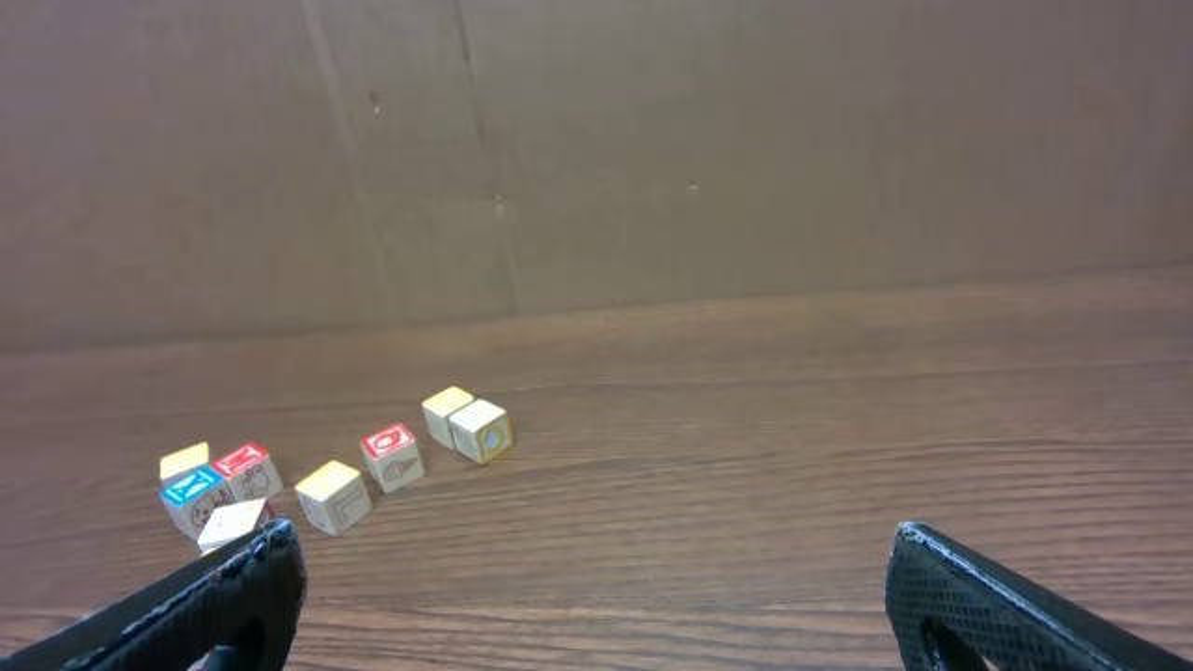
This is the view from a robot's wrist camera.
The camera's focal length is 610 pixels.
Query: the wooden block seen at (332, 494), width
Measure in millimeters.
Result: 39 millimeters
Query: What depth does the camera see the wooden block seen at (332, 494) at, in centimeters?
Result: 36.7 centimeters
